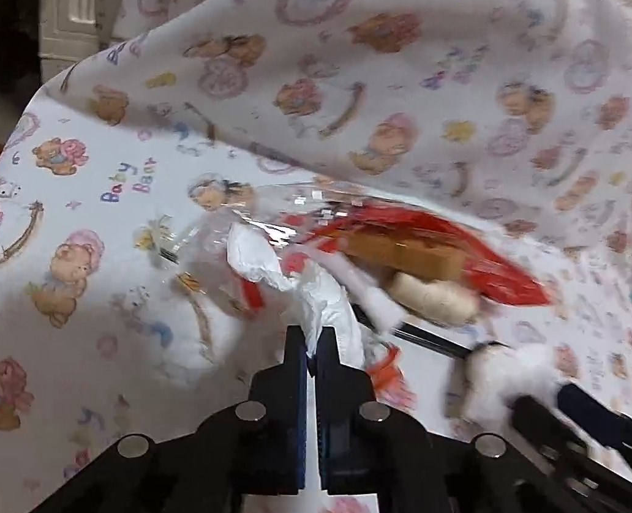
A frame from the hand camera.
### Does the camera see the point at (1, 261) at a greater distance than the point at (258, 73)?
No

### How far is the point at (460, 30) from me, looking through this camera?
Approx. 14.4 centimetres

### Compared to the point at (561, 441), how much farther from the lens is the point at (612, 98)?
Approx. 4.1 centimetres

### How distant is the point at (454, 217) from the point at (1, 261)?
Approx. 27.7 centimetres

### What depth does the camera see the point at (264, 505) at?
Approx. 11.8 centimetres

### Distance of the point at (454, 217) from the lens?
Approx. 25.8 centimetres

